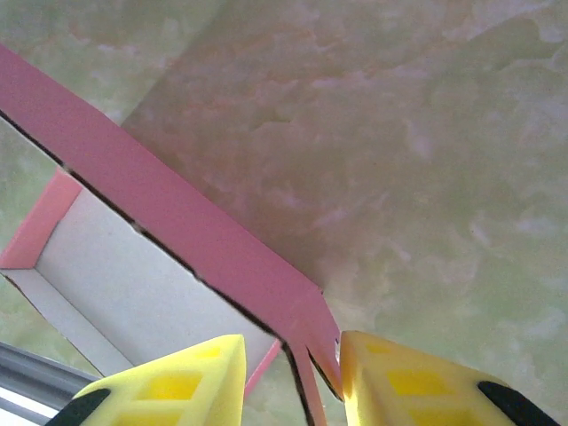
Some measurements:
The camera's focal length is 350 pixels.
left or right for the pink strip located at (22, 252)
left
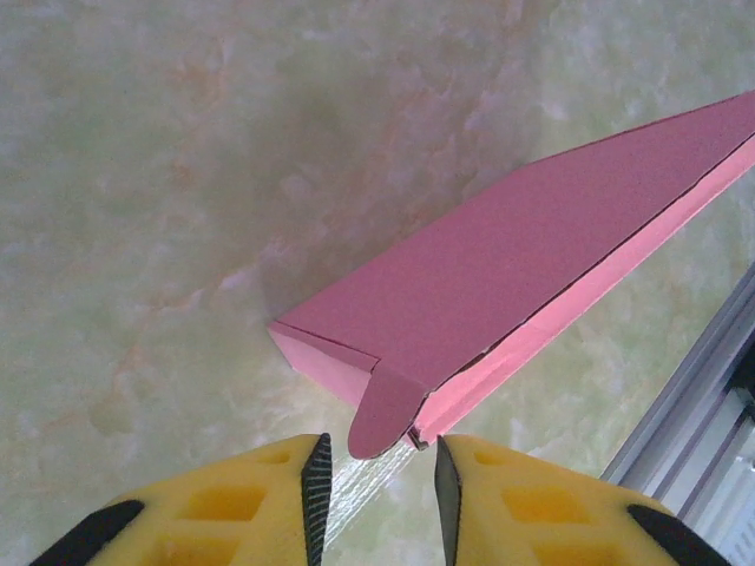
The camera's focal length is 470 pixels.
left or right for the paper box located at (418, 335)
right
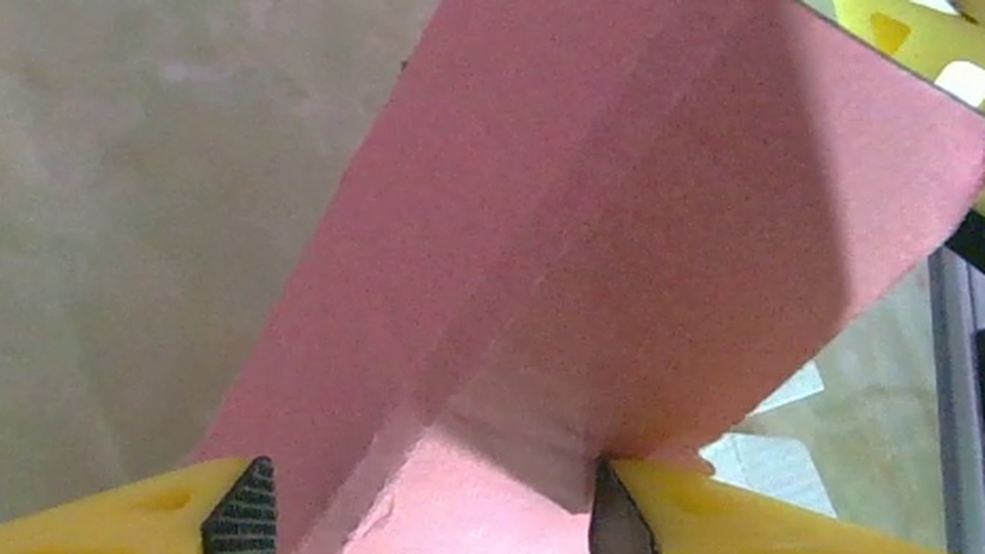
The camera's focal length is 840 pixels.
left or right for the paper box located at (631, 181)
right
